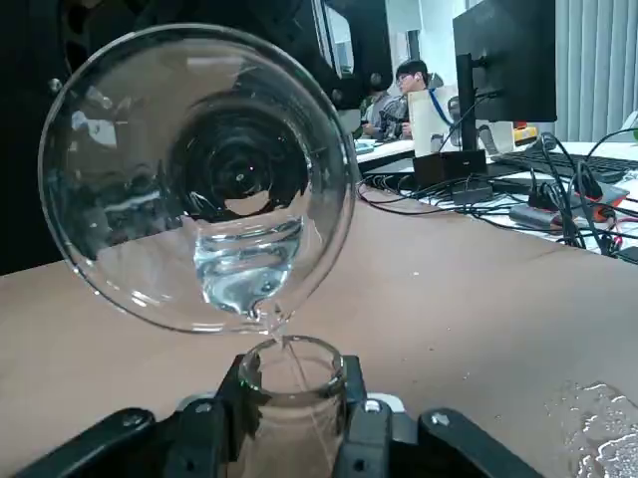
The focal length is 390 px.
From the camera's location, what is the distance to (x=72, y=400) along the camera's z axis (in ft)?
1.43

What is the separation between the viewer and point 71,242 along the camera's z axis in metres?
0.18

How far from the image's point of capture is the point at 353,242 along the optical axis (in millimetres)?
770

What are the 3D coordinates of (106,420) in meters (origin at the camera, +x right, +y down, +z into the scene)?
(-0.056, 0.048, 0.101)

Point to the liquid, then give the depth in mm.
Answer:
[244,275], 195 mm

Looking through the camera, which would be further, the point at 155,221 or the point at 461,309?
the point at 461,309

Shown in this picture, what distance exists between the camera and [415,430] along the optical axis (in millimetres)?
108

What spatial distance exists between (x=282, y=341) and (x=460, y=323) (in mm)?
327

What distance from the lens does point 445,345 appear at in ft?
1.31

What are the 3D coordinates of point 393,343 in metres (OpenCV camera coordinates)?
(0.079, 0.112, 0.420)

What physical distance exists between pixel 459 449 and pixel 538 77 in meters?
0.99

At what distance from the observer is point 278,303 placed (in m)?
0.19

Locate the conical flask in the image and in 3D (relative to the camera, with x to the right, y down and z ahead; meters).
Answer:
(290, 398), at (-0.009, 0.049, 0.119)

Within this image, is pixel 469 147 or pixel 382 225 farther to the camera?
pixel 469 147

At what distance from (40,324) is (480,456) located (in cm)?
80.6

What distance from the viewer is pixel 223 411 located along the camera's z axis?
0.11 m

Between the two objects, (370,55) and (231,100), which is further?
(370,55)

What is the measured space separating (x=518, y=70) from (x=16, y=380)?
3.762 ft

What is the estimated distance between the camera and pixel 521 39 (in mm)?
890
